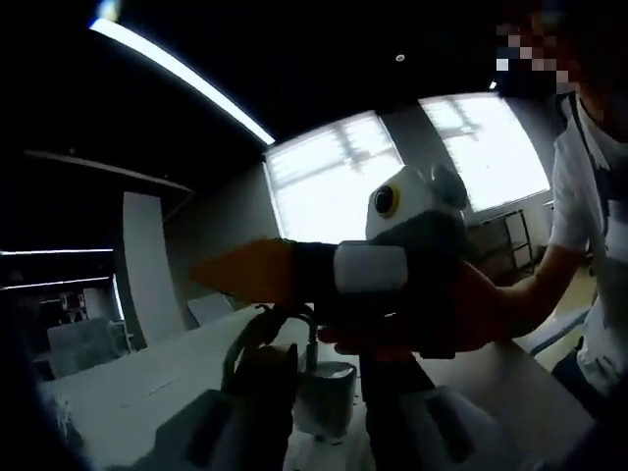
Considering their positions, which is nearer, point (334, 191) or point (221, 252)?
point (334, 191)

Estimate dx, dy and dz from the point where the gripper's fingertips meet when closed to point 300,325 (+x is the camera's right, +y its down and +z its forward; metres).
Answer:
(-0.069, 0.180, 0.463)

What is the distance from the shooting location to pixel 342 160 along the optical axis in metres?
2.57

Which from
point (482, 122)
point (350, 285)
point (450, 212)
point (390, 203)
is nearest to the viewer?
point (350, 285)

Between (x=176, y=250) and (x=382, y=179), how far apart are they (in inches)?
156.19

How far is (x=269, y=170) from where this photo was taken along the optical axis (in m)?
2.88

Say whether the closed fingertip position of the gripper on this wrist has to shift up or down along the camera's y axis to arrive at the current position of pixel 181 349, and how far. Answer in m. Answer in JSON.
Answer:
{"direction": "down", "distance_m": 0.313}

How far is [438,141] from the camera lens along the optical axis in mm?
2182

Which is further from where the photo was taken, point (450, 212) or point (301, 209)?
point (301, 209)

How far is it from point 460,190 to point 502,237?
2.73m

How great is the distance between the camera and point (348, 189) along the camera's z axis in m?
2.55

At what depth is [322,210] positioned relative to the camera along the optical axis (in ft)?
8.69

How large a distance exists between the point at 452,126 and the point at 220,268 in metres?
3.23

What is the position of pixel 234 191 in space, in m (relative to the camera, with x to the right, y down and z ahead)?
(-1.451, -0.896, 3.015)

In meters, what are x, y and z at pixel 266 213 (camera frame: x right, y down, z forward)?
(-0.828, -0.488, 2.841)

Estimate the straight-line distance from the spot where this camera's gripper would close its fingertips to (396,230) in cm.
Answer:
9.0

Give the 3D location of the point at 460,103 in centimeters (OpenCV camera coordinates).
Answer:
(205.2, -218.4, 205.6)

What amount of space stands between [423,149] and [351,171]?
1.00 meters

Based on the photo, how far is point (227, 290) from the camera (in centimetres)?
8.7

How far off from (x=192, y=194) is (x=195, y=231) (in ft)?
2.31

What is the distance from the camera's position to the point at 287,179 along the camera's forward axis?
9.158 ft

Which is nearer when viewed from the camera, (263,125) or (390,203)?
(390,203)

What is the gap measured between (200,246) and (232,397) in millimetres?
3816

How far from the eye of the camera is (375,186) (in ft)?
8.06

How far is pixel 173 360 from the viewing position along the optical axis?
426 mm

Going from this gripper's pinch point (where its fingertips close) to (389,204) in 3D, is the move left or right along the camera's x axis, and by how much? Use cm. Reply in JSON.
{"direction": "right", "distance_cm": 5.5}

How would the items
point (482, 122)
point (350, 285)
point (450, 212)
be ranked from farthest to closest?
point (482, 122) > point (450, 212) > point (350, 285)
